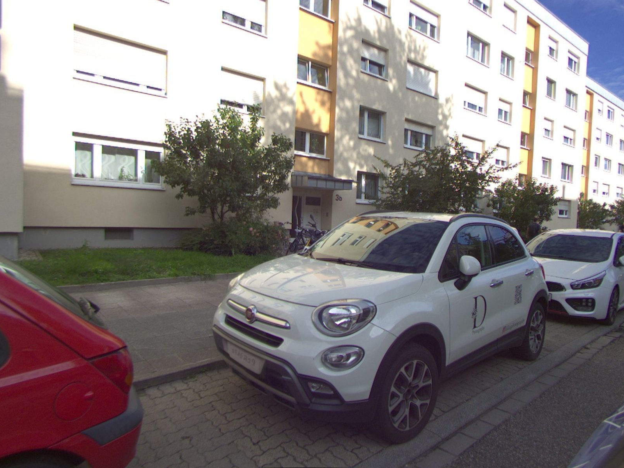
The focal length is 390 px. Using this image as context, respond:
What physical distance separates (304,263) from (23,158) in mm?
9672

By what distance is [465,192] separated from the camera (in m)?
16.5

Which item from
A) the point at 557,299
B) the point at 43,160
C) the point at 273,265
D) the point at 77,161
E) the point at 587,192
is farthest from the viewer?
the point at 587,192

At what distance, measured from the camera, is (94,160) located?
10869 millimetres

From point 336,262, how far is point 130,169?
10446mm

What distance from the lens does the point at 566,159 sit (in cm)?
3011

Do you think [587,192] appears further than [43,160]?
Yes

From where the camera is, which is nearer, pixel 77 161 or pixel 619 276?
pixel 619 276

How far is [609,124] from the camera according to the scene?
43.1m

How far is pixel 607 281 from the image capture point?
6.08 meters

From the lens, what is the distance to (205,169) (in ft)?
34.8

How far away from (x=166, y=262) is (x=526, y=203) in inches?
799

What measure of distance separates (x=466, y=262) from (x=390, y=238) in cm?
157

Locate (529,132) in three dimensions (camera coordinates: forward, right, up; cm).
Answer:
(2732, 1523, 681)

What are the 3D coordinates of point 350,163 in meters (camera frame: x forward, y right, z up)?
(16.50, 1.61, 2.88)

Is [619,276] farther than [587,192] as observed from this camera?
No

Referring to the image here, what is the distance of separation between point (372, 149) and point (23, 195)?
12.9 meters

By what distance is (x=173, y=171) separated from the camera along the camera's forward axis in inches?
401

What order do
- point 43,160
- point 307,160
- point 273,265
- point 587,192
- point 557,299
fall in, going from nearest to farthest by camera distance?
point 273,265 → point 557,299 → point 43,160 → point 307,160 → point 587,192

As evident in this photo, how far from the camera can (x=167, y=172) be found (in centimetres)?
1022

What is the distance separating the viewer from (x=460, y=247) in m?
3.21

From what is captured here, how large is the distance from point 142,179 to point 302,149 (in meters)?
8.21

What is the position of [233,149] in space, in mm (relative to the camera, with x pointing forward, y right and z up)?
(9950, -2041, 2100)
